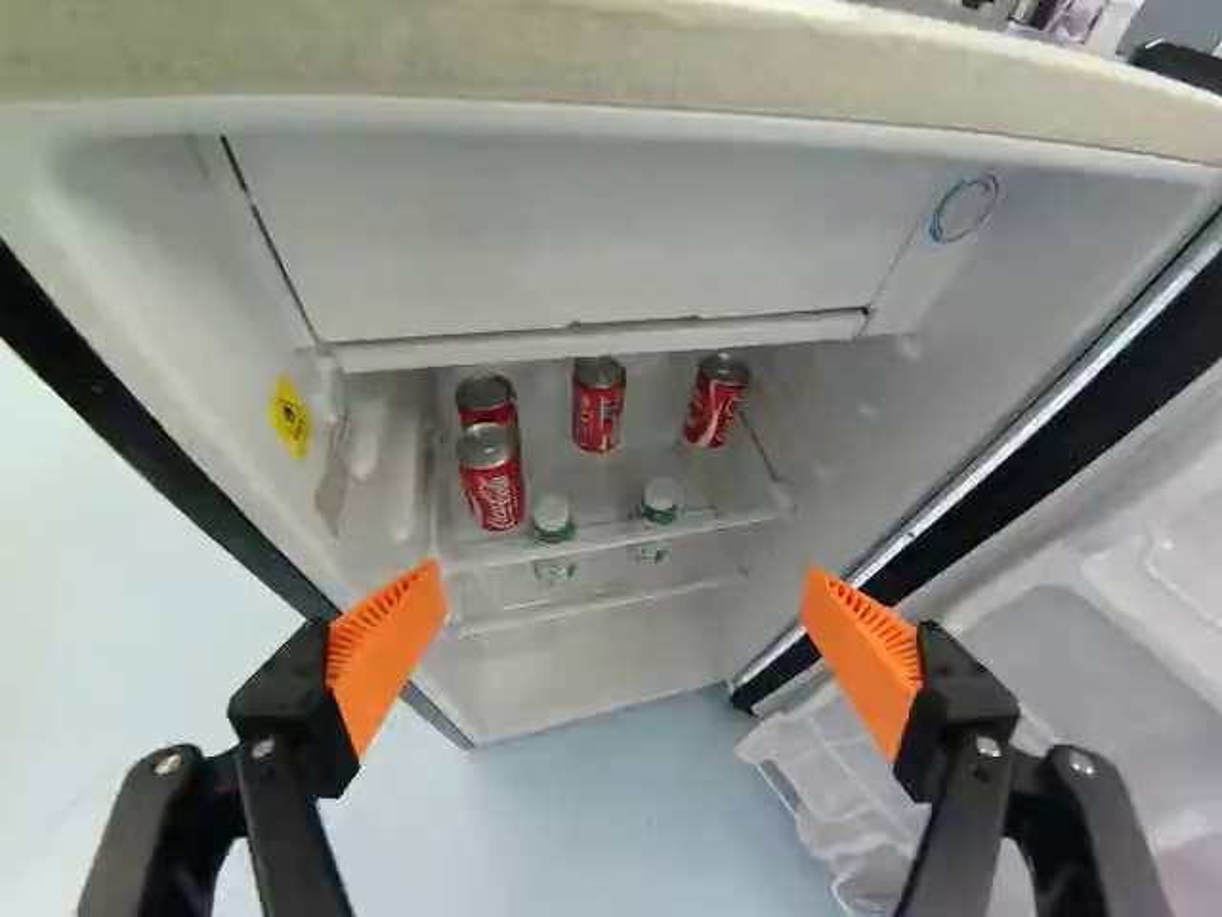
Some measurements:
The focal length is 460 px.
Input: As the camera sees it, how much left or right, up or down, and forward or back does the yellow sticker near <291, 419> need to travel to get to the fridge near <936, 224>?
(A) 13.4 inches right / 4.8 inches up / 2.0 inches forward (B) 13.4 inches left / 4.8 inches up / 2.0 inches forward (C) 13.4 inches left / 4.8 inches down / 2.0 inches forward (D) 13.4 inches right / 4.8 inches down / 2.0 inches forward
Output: A
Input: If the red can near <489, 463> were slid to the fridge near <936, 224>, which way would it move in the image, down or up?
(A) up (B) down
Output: A
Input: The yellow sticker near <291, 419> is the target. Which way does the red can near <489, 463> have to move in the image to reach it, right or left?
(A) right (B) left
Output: B
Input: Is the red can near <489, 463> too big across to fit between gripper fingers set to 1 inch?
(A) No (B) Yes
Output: B
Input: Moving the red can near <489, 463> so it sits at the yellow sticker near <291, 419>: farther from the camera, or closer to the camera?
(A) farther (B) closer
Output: B
